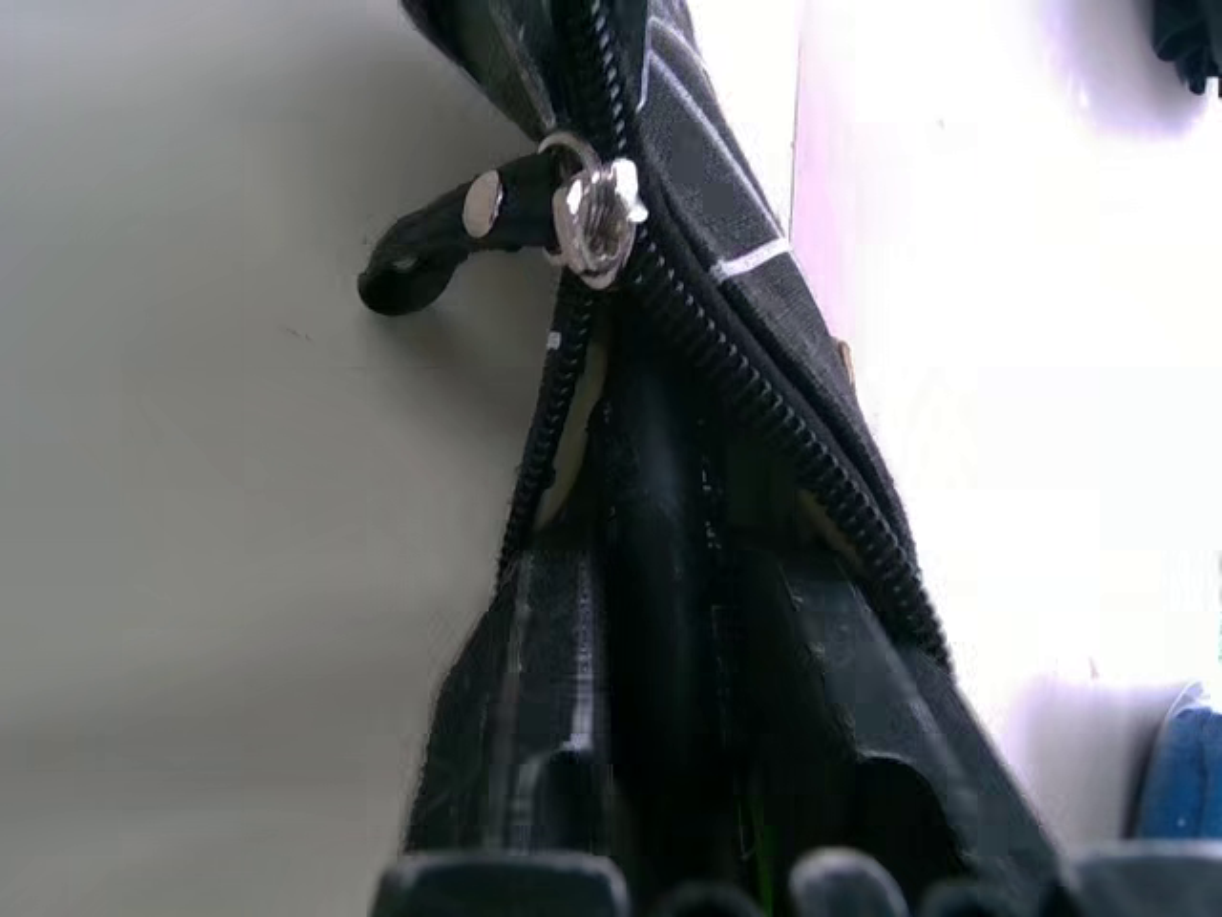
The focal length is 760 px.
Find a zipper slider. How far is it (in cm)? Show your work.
Position in the image: (600, 211)
Edges: (590, 145), (600, 290)
Size in the image = √((600 − 590)² + (290 − 145)²) = 145 px
Physical size ≈ 1.3 cm
Depth = focal length × physical size / size in the image = 760 × 1.3 / 145 = 6.8 cm
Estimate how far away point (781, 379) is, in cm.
7.2
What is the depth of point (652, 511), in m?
0.08
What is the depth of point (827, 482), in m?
0.07
